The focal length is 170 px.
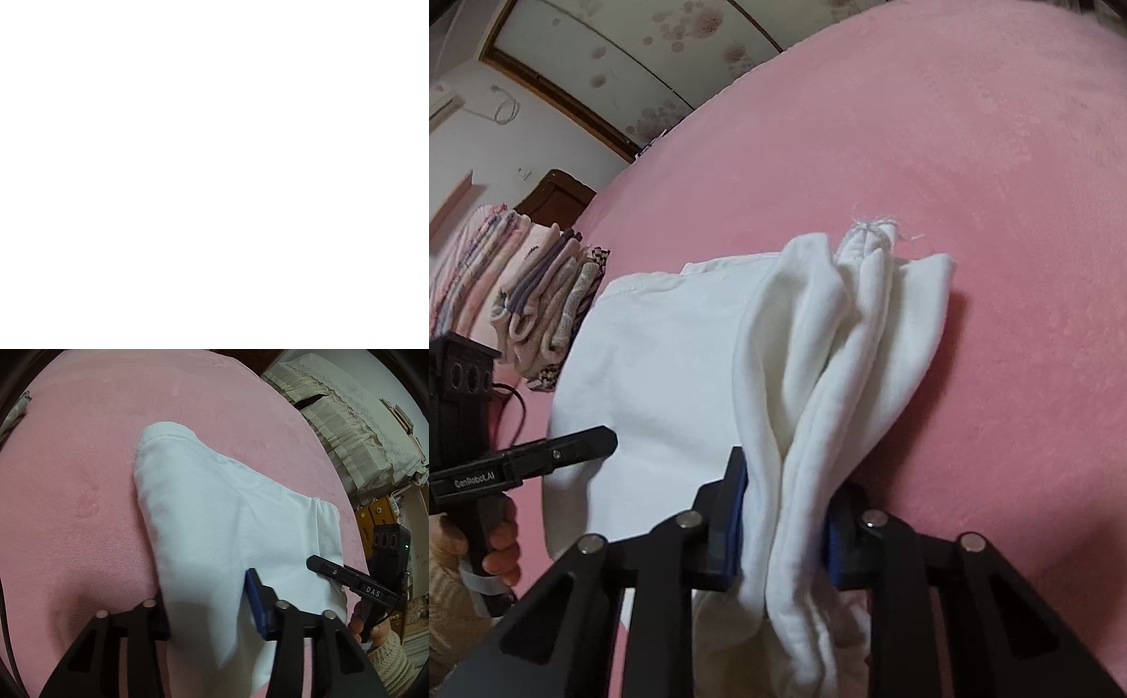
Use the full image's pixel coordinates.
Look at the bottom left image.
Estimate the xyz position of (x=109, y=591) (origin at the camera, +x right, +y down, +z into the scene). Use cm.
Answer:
(-8.9, 5.1, 11.4)

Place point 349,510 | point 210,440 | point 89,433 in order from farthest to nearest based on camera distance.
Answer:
1. point 349,510
2. point 210,440
3. point 89,433

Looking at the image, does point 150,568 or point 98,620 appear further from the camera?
point 150,568

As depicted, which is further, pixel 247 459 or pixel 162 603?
pixel 247 459

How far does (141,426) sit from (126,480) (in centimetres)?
10.2

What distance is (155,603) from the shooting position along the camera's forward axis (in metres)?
0.083

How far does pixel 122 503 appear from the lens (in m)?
0.143

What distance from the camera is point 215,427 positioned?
25.5 centimetres

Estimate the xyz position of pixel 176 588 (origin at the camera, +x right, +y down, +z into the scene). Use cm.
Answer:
(-2.2, 3.4, 9.3)

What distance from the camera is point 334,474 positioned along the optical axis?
1.517 feet

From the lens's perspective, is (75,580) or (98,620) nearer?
(98,620)

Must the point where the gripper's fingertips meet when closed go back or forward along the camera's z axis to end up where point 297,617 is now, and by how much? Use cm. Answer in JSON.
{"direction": "back", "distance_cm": 6.4}

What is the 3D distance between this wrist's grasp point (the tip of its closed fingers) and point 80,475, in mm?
178

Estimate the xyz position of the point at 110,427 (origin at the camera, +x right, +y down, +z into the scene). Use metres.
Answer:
(-0.148, -0.149, 0.167)

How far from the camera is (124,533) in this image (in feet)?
0.444

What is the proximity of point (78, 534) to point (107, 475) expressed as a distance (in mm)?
71

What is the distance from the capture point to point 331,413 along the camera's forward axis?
0.690 m

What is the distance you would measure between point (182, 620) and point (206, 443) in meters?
0.232

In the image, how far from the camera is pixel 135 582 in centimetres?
12.8

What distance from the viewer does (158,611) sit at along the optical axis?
8.3 cm

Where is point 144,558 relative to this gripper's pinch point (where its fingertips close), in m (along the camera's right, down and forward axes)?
(-0.061, -0.011, 0.008)

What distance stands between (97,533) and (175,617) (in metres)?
0.103

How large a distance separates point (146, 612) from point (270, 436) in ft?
1.344

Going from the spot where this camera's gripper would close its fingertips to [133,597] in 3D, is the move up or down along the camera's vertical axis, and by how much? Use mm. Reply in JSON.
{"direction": "down", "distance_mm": 23}

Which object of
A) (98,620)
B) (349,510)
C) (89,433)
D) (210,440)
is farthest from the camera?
(349,510)

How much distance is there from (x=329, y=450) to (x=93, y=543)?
1213mm

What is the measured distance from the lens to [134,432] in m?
0.180
